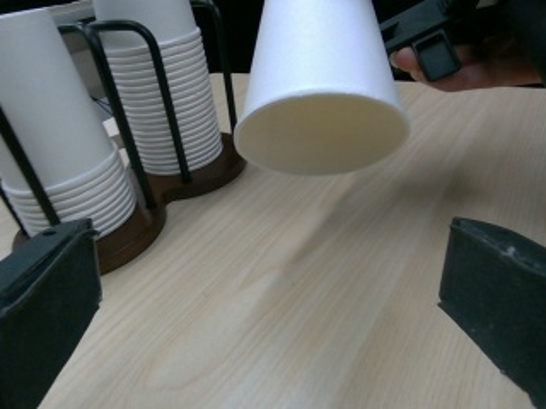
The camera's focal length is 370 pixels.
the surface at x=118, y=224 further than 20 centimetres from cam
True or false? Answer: True.
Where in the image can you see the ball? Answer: Not in view.
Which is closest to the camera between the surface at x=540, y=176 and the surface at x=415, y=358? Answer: The surface at x=415, y=358.
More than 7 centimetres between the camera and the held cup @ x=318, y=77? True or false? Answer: True.
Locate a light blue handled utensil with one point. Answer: Not visible.
